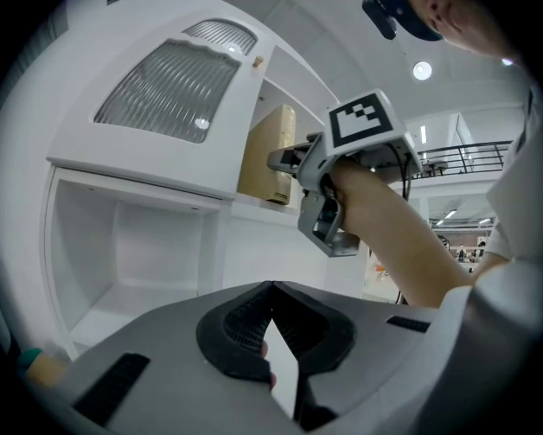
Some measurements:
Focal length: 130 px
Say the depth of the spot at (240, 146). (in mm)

183 mm.

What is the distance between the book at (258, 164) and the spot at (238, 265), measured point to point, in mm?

334 mm.

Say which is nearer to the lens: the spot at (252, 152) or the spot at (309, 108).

The spot at (252, 152).

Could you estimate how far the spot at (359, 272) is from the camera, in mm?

585 mm.

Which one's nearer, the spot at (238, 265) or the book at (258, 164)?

The book at (258, 164).

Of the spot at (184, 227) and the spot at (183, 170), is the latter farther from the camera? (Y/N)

N.

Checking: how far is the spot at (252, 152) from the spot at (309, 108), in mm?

571 mm.

